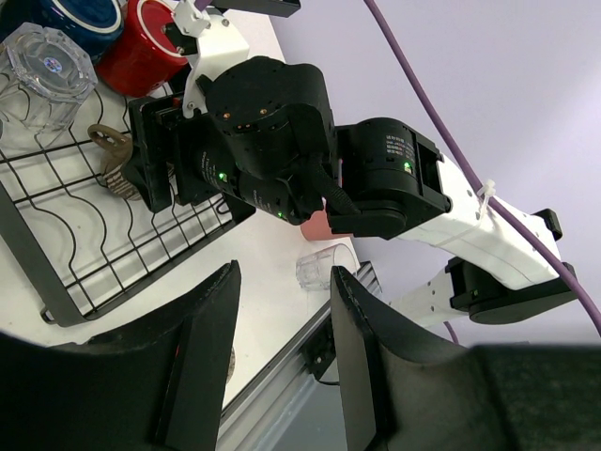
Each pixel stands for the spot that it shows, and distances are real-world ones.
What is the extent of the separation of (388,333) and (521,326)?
88.9 centimetres

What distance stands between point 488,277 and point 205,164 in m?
0.318

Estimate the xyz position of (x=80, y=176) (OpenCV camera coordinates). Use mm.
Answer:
(-239, -56, 397)

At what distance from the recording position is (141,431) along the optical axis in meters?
0.065

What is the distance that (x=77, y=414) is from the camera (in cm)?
4.8

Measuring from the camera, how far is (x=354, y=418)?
84 millimetres

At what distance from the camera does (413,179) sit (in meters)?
0.253

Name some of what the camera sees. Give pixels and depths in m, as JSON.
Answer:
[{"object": "navy mug", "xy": [80, 14], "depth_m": 0.329}]

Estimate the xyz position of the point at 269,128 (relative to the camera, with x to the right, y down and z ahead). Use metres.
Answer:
(-0.017, -0.057, 0.211)

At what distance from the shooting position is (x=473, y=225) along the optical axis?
11.47 inches

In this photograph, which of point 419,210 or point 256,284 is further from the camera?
point 256,284

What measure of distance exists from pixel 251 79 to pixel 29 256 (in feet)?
0.839

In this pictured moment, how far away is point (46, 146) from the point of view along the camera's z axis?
0.370 meters

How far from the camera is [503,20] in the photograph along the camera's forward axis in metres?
0.697

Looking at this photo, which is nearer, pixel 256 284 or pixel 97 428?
pixel 97 428

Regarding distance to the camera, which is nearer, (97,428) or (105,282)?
(97,428)

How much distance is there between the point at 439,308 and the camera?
47.8 cm

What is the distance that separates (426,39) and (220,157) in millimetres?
672
